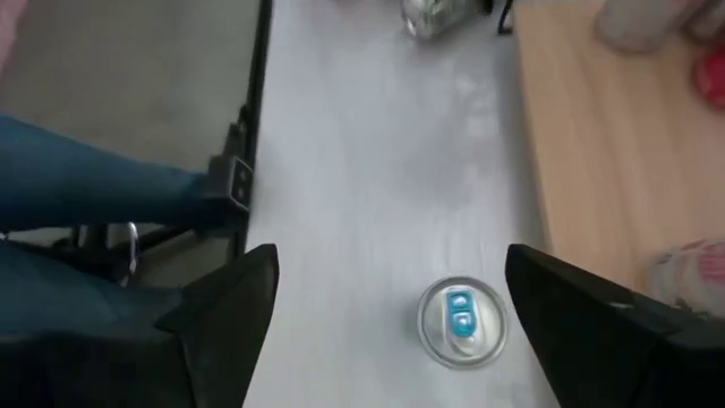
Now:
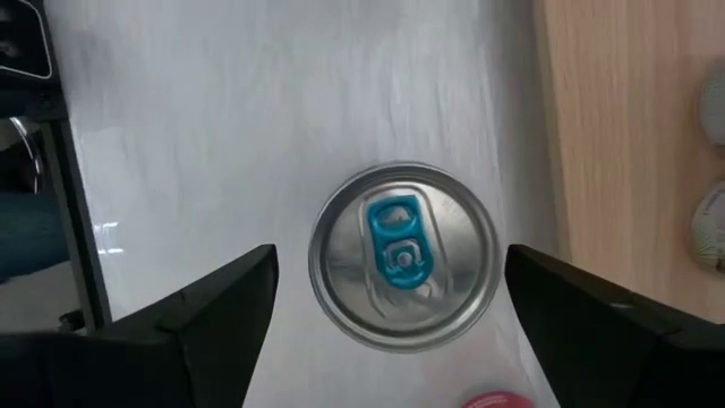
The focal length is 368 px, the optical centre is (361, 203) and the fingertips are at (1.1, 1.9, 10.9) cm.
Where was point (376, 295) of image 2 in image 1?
[446, 337]
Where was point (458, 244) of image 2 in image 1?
[489, 319]
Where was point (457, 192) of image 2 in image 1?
[489, 292]
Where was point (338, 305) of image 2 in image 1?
[426, 339]
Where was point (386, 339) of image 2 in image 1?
[448, 363]
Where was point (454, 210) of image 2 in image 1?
[488, 302]
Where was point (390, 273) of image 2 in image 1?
[454, 327]
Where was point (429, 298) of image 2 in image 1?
[473, 344]
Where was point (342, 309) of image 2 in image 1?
[427, 342]
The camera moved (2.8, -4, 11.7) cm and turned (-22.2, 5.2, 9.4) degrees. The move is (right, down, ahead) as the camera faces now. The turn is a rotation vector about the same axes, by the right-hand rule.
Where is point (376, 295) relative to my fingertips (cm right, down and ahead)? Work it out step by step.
In image 1: (446, 337)
Lens distortion: small
Without the rotation = (446, 337) rotated by (22.2, -5.2, -9.4) degrees = (416, 177)
Disparity in y = 177 - 295 = -118 px
Pixels from centre = 177 - 203 = -26 px
Depth = (focal length × move down - pixels from centre × move ahead) / disparity = (368 × (-4) - (-26) × 11.7) / (-118) = (-1472 - (-304.2)) / (-118) = -1167.8 / (-118) = 9.9 cm
Right of the camera = (x - centre x) × depth / focal length = (376 - 361) × 9.9 / 368 = 0.4 cm
Down from the camera = (y - centre y) × depth / focal length = (295 - 203) × 9.9 / 368 = 2.5 cm
Offset = (right, down, depth) - fingertips = (0.4, 2.5, 9.9) - (1.1, 1.9, 10.9) = (-0.7, 0.6, -1.0) cm
Would closing now pinch that exact spot? yes
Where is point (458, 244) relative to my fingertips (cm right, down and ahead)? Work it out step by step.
In image 1: (489, 319)
Lens distortion: small
Without the rotation = (489, 319) rotated by (22.2, -5.2, -9.4) degrees = (454, 154)
Disparity in y = 154 - 244 = -90 px
Pixels from centre = 154 - 203 = -49 px
Depth = (focal length × move down - pixels from centre × move ahead) / disparity = (368 × (-4) - (-49) × 11.7) / (-90) = (-1472 - (-573.3)) / (-90) = -898.7 / (-90) = 10.0 cm
Right of the camera = (x - centre x) × depth / focal length = (458 - 361) × 10.0 / 368 = 2.6 cm
Down from the camera = (y - centre y) × depth / focal length = (244 - 203) × 10.0 / 368 = 1.1 cm
Offset = (right, down, depth) - fingertips = (2.6, 1.1, 10.0) - (1.1, 1.9, 10.9) = (1.5, -0.8, -0.9) cm
Would closing now pinch that exact spot? maybe
